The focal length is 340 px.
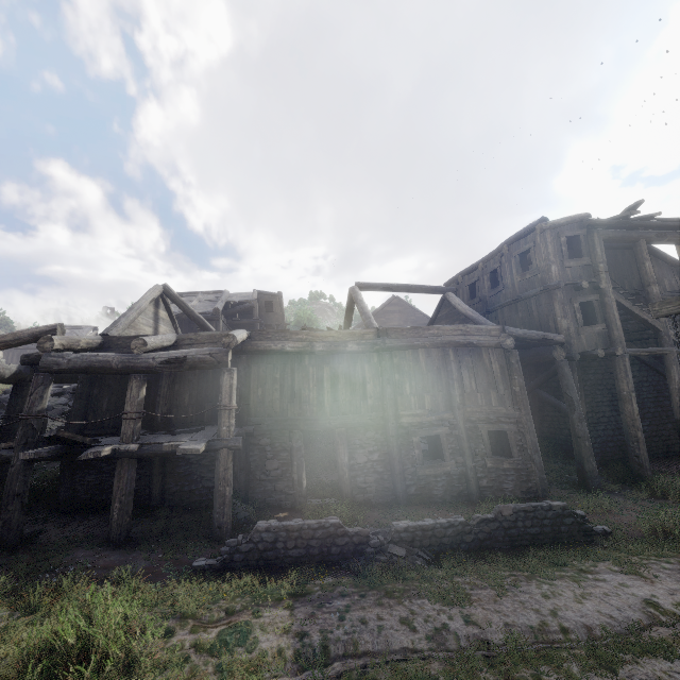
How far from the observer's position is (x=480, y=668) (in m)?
4.33

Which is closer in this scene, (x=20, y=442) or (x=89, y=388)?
(x=20, y=442)

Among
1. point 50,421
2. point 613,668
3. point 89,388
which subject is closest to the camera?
point 613,668

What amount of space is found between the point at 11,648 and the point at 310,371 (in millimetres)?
8274

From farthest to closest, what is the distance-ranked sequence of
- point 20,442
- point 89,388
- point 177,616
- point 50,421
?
1. point 50,421
2. point 89,388
3. point 20,442
4. point 177,616

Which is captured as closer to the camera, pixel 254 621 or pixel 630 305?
pixel 254 621

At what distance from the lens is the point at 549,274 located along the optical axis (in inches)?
543

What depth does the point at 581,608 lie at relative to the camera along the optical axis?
18.2 ft

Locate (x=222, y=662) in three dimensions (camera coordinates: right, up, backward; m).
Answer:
(-1.51, -4.14, -4.36)

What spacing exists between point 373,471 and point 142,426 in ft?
24.1

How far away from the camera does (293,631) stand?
4988mm

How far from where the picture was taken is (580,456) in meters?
12.1

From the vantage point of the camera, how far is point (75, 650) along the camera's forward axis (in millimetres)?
4258

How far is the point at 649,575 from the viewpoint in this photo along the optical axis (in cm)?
643

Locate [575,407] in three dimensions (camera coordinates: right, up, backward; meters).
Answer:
(8.44, -2.42, -12.19)

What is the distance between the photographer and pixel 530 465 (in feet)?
38.3

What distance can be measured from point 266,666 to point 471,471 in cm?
874

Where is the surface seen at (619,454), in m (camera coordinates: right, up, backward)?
(12.38, -5.05, -15.03)

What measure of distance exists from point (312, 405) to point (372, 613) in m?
6.35

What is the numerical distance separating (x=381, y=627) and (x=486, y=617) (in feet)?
5.48

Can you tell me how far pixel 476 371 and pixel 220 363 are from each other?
860 centimetres

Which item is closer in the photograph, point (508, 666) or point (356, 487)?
point (508, 666)

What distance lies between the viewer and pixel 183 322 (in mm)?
24047
